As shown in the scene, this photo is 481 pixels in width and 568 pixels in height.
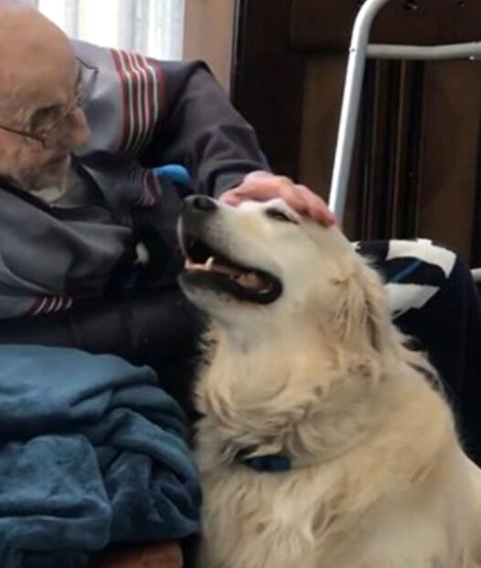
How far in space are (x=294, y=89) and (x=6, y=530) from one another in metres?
1.78

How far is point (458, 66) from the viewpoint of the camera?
289cm

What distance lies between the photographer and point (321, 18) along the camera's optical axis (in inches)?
107

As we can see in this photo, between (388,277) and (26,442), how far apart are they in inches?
29.0

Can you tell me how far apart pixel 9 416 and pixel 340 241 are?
463 millimetres

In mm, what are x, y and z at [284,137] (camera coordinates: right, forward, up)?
(96, 2784, 318)

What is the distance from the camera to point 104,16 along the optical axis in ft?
9.72

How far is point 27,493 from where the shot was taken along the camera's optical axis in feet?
3.86

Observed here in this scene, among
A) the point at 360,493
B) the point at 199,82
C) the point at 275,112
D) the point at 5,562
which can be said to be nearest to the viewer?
the point at 5,562

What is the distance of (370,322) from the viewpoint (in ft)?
4.93

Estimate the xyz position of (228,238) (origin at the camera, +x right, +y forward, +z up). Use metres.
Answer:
(-0.01, 1.44, 0.05)

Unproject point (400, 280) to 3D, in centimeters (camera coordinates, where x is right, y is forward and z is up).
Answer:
(23, 183, 1)

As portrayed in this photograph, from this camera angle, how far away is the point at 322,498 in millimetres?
1465

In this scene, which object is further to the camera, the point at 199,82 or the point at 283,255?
the point at 199,82

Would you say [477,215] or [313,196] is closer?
[313,196]

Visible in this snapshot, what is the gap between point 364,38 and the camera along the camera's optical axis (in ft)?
7.21

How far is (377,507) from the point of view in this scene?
57.4 inches

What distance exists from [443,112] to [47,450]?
1879mm

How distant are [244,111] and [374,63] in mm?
336

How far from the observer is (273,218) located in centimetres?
149

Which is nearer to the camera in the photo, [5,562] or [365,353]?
[5,562]

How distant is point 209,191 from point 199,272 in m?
0.33

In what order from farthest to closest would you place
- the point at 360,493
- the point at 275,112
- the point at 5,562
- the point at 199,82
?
the point at 275,112
the point at 199,82
the point at 360,493
the point at 5,562
